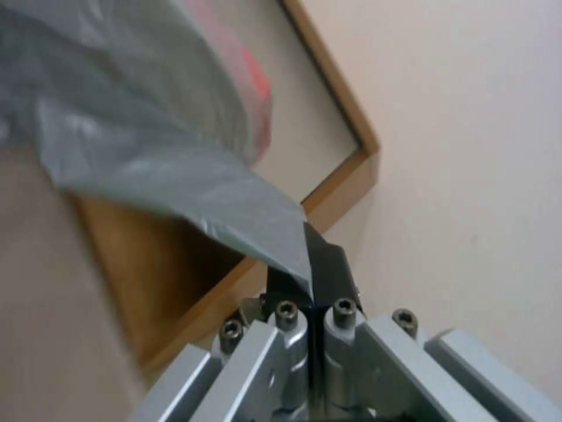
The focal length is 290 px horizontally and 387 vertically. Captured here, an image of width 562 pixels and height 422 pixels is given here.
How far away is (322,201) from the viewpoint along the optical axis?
1.068ft

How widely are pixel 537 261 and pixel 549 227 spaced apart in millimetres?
53

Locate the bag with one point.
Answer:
[175, 170]

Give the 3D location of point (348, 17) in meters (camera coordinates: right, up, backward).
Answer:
(0.154, 0.333, -0.645)

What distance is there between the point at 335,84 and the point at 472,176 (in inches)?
16.60

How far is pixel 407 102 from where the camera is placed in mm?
606

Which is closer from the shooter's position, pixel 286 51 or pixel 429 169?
pixel 286 51

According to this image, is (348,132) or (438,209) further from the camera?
(438,209)

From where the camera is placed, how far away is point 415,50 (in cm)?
60.1

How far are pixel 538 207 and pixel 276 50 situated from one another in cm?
54.8

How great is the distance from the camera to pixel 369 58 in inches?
24.84

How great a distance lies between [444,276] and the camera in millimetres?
582

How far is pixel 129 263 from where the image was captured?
44.6cm

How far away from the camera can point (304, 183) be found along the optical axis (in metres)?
0.33

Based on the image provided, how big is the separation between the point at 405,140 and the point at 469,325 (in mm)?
311

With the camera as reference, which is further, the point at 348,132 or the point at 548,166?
the point at 548,166

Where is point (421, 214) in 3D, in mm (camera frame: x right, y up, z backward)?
(296, -3, -597)

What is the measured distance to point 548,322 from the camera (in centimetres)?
52.7
